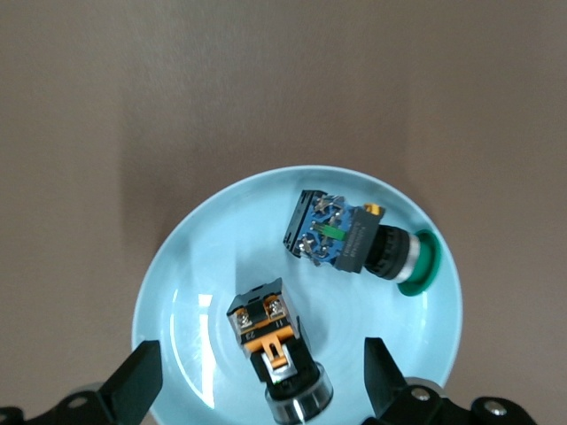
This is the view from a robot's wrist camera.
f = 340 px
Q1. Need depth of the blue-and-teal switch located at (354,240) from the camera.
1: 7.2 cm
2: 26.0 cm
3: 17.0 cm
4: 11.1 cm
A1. 3

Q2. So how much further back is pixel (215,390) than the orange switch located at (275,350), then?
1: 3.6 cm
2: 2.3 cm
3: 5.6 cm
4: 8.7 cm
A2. 1

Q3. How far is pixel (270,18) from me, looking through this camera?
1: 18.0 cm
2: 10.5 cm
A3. 1

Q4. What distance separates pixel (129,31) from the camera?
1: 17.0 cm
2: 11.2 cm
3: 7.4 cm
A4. 1

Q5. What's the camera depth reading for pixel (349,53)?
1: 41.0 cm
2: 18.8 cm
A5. 2

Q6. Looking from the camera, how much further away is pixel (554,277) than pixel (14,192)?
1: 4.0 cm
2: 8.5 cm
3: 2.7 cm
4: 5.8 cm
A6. 4

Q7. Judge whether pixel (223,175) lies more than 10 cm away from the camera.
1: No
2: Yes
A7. 2

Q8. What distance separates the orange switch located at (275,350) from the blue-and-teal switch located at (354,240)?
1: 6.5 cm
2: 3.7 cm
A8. 1

